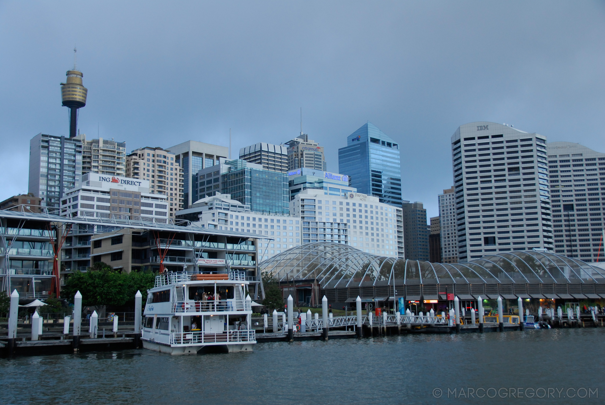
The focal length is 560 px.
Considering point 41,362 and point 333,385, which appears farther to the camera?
point 41,362

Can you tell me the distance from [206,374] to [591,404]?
78.2 feet

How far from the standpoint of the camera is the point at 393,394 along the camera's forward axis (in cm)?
3278

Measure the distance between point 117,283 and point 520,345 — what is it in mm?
48410

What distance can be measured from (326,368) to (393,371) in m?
4.94

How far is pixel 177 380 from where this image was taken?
36906 mm

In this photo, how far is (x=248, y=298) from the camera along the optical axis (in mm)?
50406

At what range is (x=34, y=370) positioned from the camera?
1614 inches

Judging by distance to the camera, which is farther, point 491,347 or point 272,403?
point 491,347

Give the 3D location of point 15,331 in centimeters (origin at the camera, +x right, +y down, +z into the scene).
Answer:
(-2451, 1103, 4806)

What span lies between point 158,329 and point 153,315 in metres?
3.45

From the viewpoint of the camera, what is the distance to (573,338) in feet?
202

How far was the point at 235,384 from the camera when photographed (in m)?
35.6

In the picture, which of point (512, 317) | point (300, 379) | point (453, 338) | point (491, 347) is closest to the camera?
point (300, 379)

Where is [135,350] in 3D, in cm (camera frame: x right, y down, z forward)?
(-1621, 1431, 5453)

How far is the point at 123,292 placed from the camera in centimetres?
7288

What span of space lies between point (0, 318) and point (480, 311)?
192 ft

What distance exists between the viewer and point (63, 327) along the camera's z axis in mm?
57938

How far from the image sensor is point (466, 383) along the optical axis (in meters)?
35.4

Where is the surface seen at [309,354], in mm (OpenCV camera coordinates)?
(642, 13477, 49906)

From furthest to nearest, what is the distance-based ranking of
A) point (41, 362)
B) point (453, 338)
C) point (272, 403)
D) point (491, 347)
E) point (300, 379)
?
point (453, 338), point (491, 347), point (41, 362), point (300, 379), point (272, 403)

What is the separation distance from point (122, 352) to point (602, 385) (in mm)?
39821

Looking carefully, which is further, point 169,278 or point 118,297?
point 118,297
